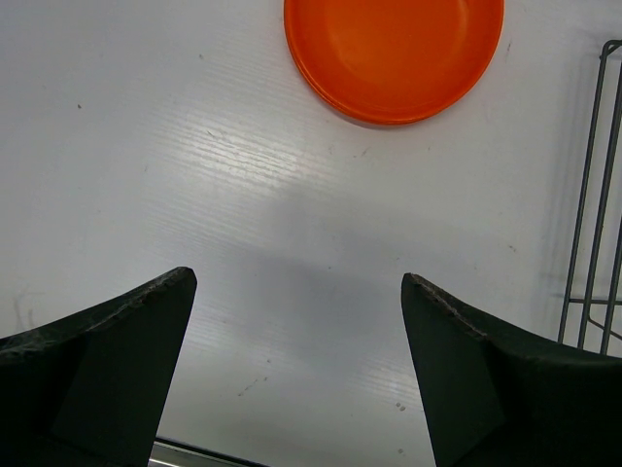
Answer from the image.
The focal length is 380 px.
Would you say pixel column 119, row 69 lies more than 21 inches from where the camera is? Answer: No
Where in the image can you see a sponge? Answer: I can't tell, because I don't see any sponge.
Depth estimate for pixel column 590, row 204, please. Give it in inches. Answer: 12.0 inches
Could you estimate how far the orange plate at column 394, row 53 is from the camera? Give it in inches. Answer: 11.0 inches
